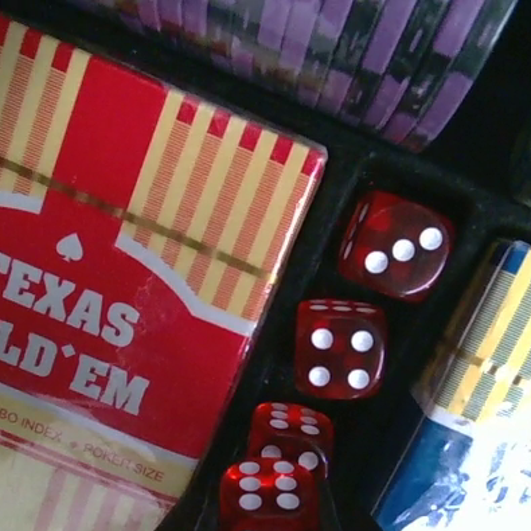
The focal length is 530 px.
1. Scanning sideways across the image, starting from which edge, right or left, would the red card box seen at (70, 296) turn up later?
right
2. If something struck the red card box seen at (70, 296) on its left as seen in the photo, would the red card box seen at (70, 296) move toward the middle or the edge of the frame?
the middle
